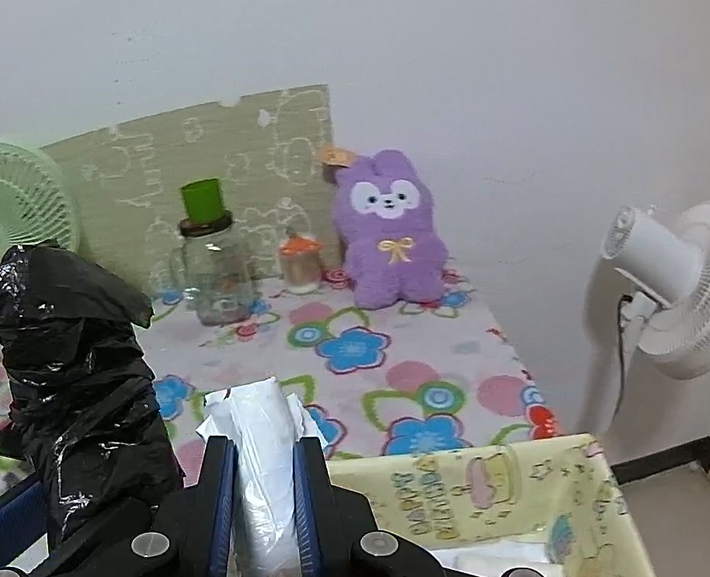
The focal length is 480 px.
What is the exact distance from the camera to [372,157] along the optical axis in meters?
0.68

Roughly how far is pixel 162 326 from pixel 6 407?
0.25 meters

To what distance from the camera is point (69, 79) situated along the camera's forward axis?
22.66 inches

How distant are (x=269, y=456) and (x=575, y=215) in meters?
0.78

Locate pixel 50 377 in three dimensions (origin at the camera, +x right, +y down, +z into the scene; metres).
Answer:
(-0.082, 0.024, 0.110)

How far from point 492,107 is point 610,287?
406 mm

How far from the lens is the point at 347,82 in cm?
64.0

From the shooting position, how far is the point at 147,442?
0.409ft

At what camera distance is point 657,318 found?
0.65 meters

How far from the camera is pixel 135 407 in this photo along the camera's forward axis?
0.416ft

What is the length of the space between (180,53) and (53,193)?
0.28 m

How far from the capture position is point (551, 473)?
0.26 meters

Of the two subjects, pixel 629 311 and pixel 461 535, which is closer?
pixel 461 535

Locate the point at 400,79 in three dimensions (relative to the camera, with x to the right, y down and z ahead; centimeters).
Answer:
(7.5, -30.0, 64.5)

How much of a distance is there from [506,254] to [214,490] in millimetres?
748

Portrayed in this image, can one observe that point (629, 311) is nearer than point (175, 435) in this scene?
No

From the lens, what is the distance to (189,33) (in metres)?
0.58

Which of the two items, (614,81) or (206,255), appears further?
(614,81)

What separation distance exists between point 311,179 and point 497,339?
352mm

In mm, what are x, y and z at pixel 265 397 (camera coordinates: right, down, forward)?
(-23, 29, 123)

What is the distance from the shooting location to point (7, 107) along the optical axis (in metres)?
0.57

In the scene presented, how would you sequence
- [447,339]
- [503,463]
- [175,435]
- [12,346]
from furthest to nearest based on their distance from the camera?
[447,339], [175,435], [503,463], [12,346]

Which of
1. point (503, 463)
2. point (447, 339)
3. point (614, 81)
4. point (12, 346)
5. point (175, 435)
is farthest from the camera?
point (614, 81)
